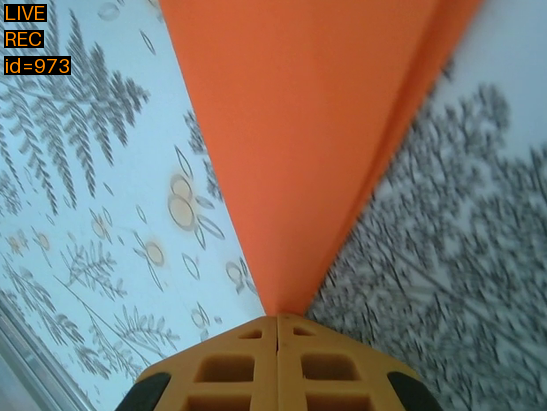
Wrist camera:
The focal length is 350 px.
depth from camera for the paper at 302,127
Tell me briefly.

It's roughly 72 millimetres from the lens.

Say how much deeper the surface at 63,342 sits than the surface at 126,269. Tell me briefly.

Around 62 millimetres deeper.

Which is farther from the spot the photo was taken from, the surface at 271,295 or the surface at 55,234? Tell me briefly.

The surface at 55,234, I'd say.

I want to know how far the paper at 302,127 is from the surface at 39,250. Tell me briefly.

168 millimetres

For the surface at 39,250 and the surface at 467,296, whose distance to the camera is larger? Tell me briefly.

It's the surface at 39,250.

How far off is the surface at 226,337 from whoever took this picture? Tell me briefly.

Its depth is about 78 millimetres.

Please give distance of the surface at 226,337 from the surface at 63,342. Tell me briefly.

~166 millimetres

